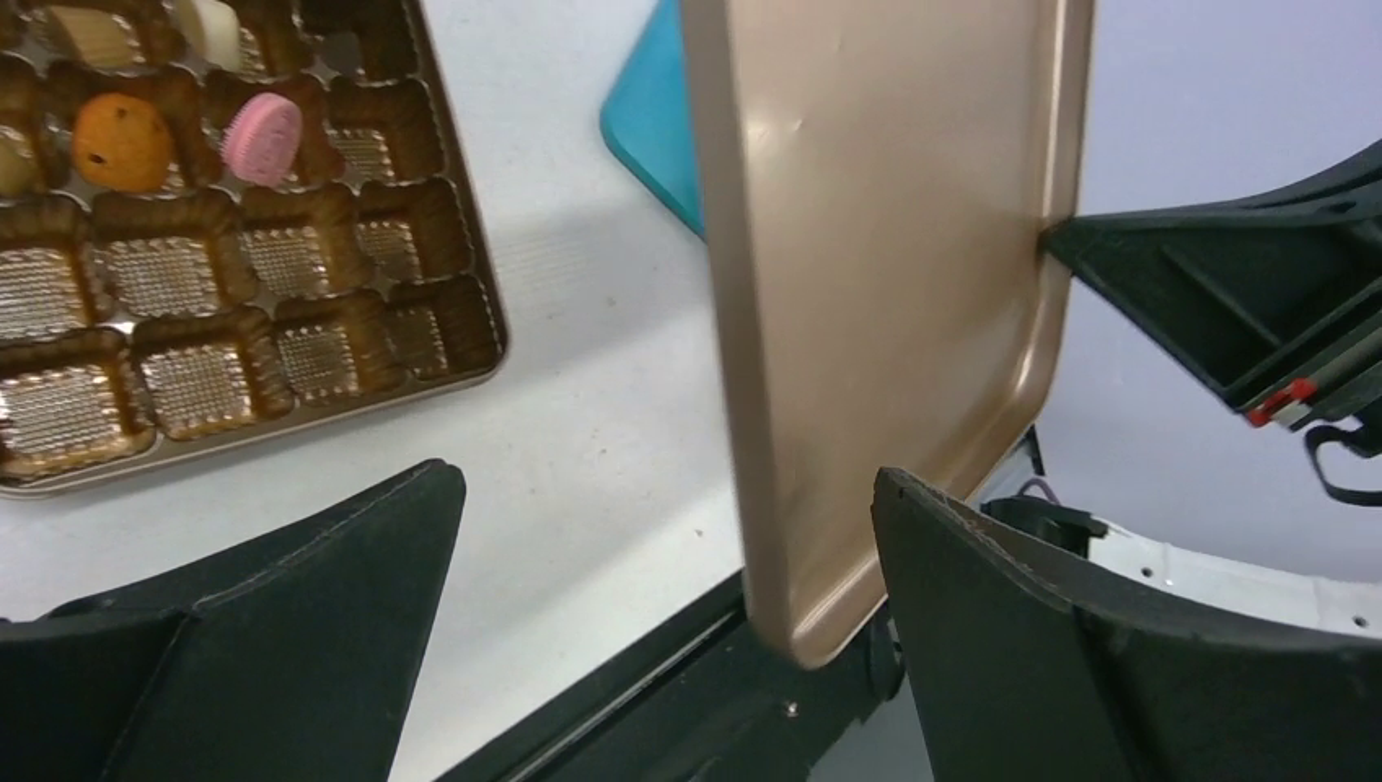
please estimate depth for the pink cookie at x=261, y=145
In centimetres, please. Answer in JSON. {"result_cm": 26.7}
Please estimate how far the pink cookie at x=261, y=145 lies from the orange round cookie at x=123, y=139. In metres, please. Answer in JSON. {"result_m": 0.042}
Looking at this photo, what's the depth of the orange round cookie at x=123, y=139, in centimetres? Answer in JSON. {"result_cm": 24.2}
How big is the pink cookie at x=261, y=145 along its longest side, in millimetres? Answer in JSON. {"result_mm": 35}
